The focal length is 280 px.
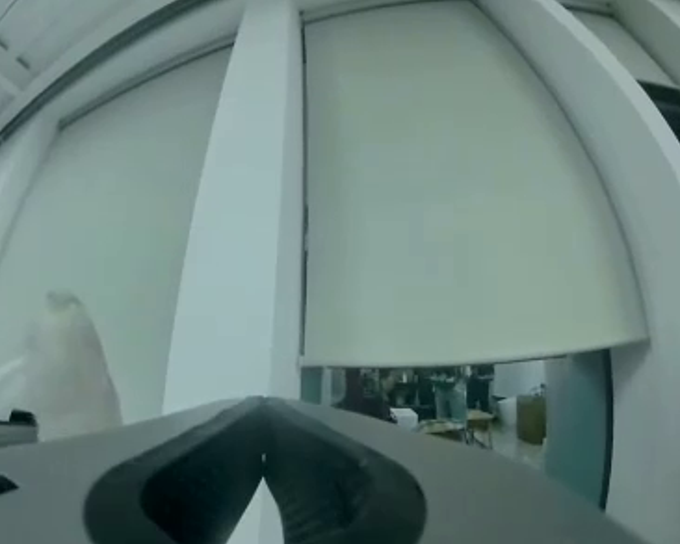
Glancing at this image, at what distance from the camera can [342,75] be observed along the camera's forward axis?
0.838m

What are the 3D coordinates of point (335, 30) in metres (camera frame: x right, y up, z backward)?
(0.033, 0.986, -0.953)

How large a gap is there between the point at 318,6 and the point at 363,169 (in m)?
0.989

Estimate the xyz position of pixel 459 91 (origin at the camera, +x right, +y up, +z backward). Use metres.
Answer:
(0.375, 0.516, -0.746)

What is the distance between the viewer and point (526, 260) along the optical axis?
0.571 metres

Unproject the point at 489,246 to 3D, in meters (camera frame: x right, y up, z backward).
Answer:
(0.319, 0.052, -0.591)

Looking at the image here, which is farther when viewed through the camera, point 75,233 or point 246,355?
point 75,233

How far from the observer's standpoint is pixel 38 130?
104.7 centimetres

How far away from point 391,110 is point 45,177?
1.910 metres

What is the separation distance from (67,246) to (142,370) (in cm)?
73.8

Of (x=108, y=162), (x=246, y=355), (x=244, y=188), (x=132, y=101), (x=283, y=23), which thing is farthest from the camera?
(x=132, y=101)

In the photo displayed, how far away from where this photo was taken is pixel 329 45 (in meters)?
0.916

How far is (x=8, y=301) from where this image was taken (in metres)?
0.788

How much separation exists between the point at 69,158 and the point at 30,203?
386mm

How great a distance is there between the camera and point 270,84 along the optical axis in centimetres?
65.1

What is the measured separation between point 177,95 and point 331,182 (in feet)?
3.198

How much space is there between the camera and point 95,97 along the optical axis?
113.6 centimetres

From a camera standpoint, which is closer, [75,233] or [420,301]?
[420,301]

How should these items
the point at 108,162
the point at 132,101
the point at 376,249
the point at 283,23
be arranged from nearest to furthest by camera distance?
the point at 376,249 → the point at 283,23 → the point at 108,162 → the point at 132,101

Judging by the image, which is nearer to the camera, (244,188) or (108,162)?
(244,188)

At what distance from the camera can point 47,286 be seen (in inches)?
30.49

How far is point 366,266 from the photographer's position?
611 mm

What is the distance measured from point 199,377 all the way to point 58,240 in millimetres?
1131
